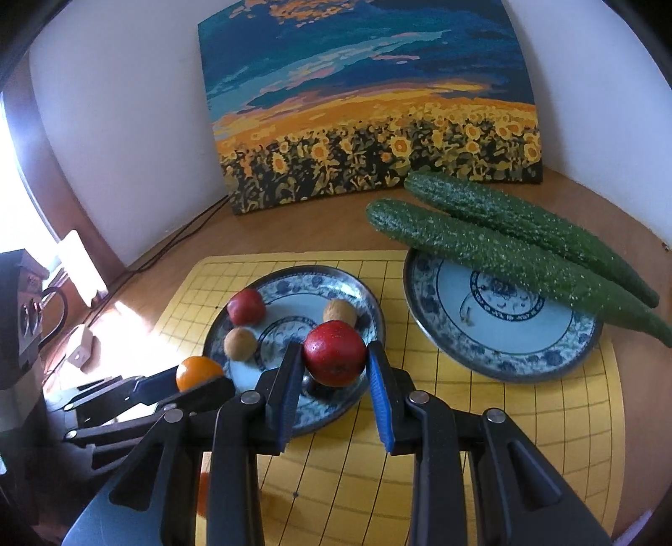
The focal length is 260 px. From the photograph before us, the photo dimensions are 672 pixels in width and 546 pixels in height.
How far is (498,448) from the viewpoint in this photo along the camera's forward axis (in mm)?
51

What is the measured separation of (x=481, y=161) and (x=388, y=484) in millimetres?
369

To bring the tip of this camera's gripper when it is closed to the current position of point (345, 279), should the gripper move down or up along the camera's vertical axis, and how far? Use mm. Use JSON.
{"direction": "up", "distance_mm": 37}

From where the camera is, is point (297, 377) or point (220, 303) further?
point (220, 303)

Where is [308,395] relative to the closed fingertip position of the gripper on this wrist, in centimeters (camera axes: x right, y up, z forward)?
(-2.0, -4.0, 2.9)

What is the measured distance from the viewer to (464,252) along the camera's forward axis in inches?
6.40

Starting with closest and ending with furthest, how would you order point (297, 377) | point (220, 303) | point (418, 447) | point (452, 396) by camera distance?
point (418, 447) → point (297, 377) → point (452, 396) → point (220, 303)

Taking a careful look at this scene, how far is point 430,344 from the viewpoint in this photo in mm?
168

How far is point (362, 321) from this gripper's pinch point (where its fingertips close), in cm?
6.0

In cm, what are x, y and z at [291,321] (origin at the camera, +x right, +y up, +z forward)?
(-3.8, -3.3, 20.7)

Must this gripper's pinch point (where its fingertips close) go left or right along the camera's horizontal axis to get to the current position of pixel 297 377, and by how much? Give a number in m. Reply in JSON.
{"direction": "left", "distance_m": 0.018}

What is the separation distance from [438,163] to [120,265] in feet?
2.031

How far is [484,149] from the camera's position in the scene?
276 millimetres

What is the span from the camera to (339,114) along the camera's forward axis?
29.5 centimetres

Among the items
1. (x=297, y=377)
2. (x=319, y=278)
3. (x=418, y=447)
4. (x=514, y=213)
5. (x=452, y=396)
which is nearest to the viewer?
(x=418, y=447)

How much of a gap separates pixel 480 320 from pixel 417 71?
31.4cm

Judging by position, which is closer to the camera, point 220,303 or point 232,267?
point 220,303

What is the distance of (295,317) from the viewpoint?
8.25 inches

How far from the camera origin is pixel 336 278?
21.7cm

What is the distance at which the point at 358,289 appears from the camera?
0.200m

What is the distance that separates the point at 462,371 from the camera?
148 millimetres

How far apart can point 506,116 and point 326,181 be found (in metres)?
0.281

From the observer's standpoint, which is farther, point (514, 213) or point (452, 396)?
point (514, 213)

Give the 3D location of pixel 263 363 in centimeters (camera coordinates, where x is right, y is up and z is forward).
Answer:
(-5.7, -6.3, 18.5)

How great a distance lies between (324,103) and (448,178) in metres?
0.208

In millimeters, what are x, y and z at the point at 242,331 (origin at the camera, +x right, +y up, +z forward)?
(-71, -38, 183)

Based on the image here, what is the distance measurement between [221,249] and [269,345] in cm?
20.1
